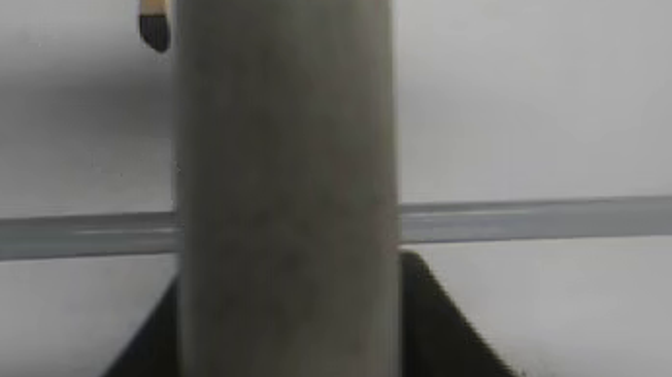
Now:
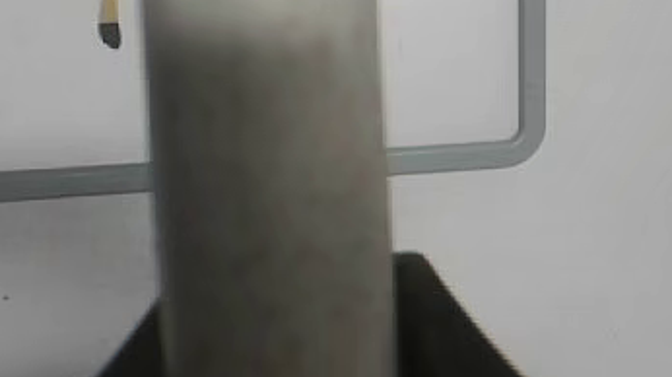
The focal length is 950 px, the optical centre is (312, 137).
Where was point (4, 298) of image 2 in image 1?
out of view
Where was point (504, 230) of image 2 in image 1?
out of view
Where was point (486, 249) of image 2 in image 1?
out of view
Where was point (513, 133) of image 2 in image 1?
out of view
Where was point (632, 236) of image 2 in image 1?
out of view
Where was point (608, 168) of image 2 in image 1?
out of view
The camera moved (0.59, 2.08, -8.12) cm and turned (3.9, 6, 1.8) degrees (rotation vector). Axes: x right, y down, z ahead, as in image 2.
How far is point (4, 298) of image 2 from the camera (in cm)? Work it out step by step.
Match in image 1: out of view, so can't triangulate
Estimated depth ≈ 26.9 cm
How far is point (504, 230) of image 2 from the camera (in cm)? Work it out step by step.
Match in image 1: out of view, so can't triangulate
Estimated depth ≈ 28.2 cm
